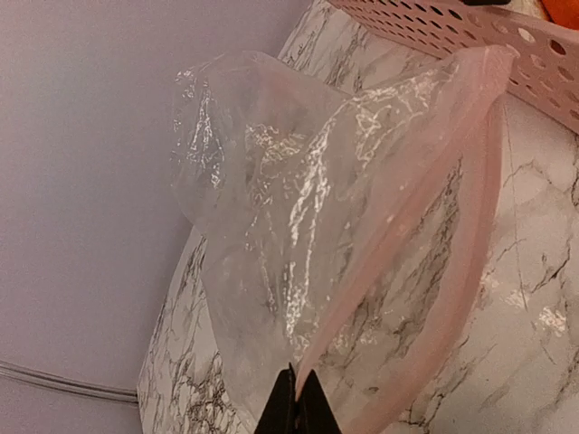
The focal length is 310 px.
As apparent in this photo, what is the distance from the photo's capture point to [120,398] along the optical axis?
1.999 ft

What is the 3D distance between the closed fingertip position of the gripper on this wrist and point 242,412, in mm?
217

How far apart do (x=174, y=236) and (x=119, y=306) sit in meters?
0.20

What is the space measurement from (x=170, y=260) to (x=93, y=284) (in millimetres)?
176

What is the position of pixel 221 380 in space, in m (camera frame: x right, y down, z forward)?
(-0.083, 0.177, 0.306)

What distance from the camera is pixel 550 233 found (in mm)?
114

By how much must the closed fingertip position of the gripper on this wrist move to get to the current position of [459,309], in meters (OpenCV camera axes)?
(0.087, -0.007, 0.050)

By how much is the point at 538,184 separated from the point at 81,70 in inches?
23.59

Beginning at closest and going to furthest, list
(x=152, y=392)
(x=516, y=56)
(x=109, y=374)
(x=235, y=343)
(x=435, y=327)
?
1. (x=516, y=56)
2. (x=435, y=327)
3. (x=235, y=343)
4. (x=152, y=392)
5. (x=109, y=374)

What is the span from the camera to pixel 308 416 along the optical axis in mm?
64

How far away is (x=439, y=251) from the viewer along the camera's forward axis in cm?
16.5

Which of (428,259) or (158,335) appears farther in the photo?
(158,335)

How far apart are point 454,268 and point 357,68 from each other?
9.09 inches

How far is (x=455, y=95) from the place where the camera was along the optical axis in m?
0.17

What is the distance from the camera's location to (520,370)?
0.10 meters

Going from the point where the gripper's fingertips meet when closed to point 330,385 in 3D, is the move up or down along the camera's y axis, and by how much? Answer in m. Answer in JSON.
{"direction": "down", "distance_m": 0.061}

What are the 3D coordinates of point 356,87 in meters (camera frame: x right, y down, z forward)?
(0.061, -0.134, 0.278)

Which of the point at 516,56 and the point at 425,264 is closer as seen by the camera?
the point at 516,56

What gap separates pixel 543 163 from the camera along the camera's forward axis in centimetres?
12.4

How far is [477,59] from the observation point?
0.14 meters

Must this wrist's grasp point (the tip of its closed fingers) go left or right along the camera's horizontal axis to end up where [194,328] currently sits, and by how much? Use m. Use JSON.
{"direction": "left", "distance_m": 0.147}

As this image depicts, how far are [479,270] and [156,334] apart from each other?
1.986 ft

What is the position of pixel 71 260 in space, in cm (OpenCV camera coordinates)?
(-43.8, 7.4, 48.4)

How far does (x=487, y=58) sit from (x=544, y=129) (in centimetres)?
5.1

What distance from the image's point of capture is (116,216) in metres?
0.50

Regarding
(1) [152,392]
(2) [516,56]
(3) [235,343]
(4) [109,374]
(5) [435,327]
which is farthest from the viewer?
(4) [109,374]
